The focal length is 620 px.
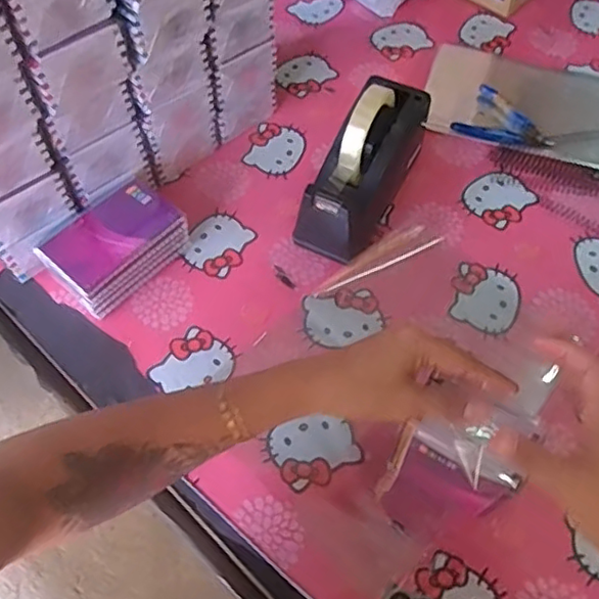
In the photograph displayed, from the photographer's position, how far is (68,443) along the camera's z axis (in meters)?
0.394

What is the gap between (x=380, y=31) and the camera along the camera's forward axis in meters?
0.908

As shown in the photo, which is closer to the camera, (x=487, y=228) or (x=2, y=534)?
(x=2, y=534)

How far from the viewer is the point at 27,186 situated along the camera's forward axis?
1.987 ft

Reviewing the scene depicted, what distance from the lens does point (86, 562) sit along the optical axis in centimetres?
136.9

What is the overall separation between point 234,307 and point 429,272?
217 mm

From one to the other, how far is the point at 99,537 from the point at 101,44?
1165 mm

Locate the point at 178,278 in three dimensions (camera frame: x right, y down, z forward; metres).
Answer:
(-0.134, -0.023, 0.688)

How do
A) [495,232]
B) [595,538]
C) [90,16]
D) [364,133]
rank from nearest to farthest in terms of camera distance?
[595,538] → [90,16] → [364,133] → [495,232]

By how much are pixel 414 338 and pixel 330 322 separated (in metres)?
0.221

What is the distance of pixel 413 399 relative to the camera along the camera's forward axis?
16.89 inches

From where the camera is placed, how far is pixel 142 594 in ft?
4.362

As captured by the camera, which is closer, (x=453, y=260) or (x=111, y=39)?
(x=111, y=39)

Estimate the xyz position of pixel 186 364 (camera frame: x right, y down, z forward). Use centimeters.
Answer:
(-11.5, 6.6, 63.1)

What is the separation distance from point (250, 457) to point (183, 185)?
0.354 meters

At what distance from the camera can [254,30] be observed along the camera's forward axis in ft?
2.297

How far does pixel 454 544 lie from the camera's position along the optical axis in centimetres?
54.0

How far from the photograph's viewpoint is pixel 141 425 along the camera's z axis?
1.371ft

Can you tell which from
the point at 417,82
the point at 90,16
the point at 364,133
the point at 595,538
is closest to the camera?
the point at 595,538

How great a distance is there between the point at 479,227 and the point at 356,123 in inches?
7.75

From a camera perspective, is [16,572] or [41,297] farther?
[16,572]

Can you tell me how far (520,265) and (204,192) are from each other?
377 millimetres

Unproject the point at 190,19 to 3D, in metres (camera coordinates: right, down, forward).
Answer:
(-0.109, -0.280, 0.621)
